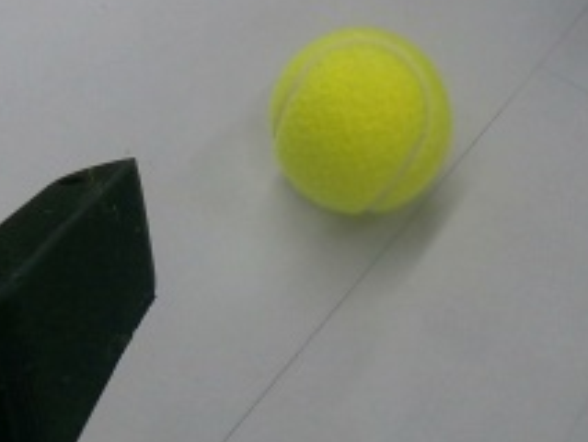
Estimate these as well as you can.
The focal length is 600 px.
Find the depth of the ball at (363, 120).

194 millimetres

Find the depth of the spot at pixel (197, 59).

290 millimetres

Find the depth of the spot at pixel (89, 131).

268 millimetres

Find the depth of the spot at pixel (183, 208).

245 millimetres

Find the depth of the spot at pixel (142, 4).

312 millimetres

